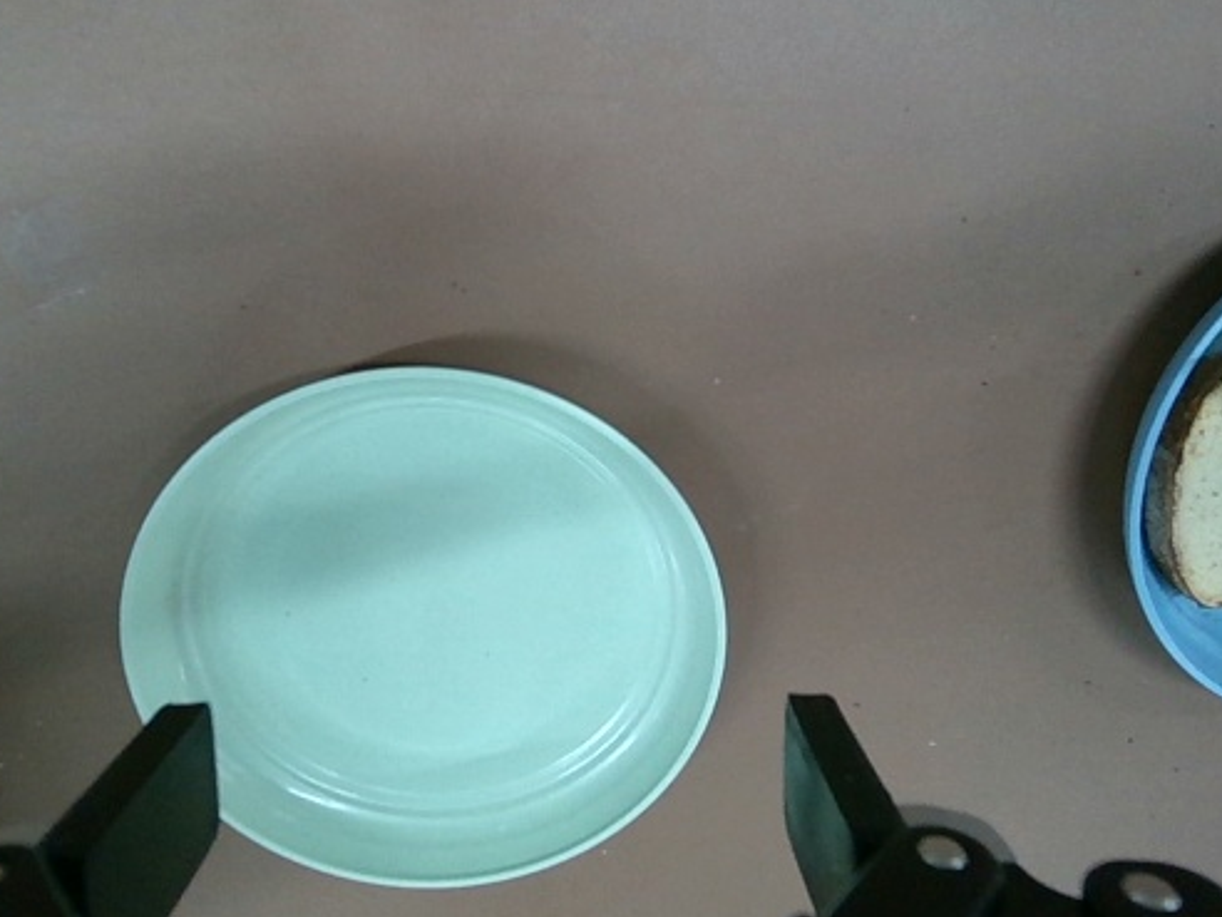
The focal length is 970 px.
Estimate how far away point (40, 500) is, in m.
0.324
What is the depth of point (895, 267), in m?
0.315
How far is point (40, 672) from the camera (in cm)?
34.4
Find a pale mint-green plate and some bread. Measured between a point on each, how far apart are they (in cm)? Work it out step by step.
Pale mint-green plate: pixel (435, 595), depth ≈ 33.6 cm
Bread: pixel (1213, 505), depth ≈ 32.6 cm
Offset in the image plane ≈ 26.9 cm
Depth offset = 33.6 - 32.6 = 1.0 cm
Total distance = √(offset in the image plane² + depth offset²) = √(26.9² + 1.0²) = 26.9 cm
